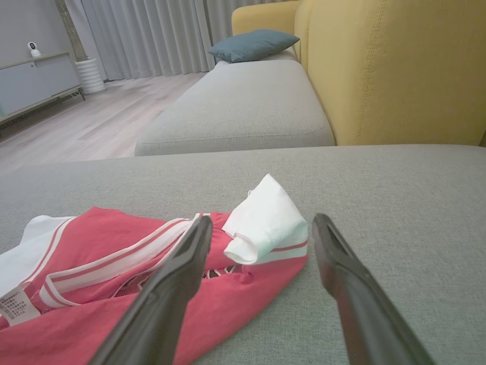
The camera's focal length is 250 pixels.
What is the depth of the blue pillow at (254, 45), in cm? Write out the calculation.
Real size ≈ 52.5 cm
Endpoints: (215, 56), (293, 35)
Apparent size = sqrt((293 - 215)^2 + (56 - 35)^2) = 81 px
Distance = focal length * real size / apparent size = 250 * 52.5 / 81 = 162.0 cm
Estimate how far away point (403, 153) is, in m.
0.423
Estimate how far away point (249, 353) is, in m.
0.194
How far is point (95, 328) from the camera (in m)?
0.197
